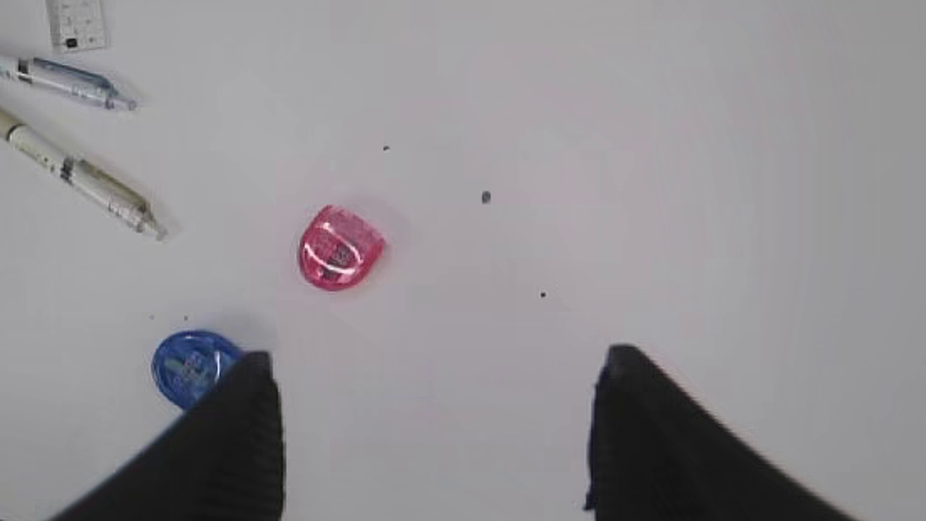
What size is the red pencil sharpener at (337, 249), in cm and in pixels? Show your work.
Real size: about 3.9 cm
Endpoints: (315, 284), (359, 218)
Size in pixels = sqrt((359 - 315)^2 + (284 - 218)^2) = 79 px
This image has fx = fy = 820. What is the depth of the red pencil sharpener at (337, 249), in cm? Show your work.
Distance = focal length * real size / size in pixels = 820 * 3.9 / 79 = 40.5 cm
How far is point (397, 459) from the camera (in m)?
0.41
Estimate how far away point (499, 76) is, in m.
0.44
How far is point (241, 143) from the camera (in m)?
0.43
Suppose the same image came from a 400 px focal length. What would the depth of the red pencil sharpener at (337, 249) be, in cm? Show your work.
Distance = focal length * real size / size in pixels = 400 * 3.9 / 79 = 19.7 cm
